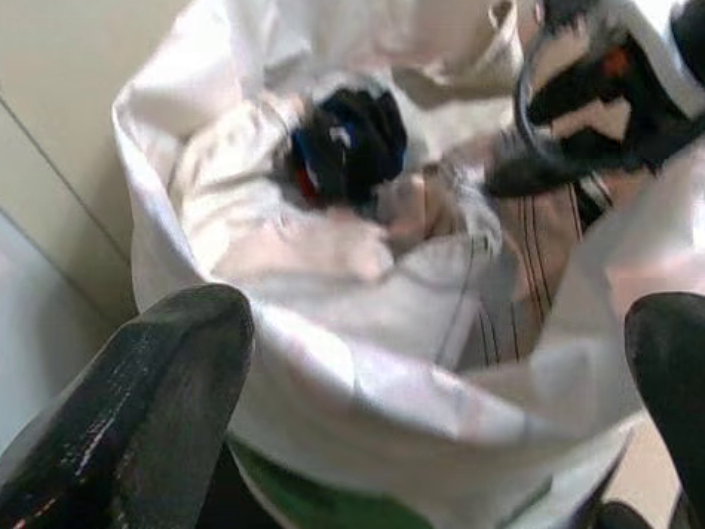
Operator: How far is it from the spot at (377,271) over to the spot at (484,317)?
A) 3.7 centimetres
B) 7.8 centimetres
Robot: B
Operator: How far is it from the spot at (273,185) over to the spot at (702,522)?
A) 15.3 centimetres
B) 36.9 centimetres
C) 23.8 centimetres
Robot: B
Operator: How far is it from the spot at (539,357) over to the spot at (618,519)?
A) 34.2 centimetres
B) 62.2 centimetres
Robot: B
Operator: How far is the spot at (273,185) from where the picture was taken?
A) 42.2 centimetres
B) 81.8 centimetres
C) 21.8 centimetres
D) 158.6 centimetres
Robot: A
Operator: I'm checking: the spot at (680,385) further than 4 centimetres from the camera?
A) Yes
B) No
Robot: A
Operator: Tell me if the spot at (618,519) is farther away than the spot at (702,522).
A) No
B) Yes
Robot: B
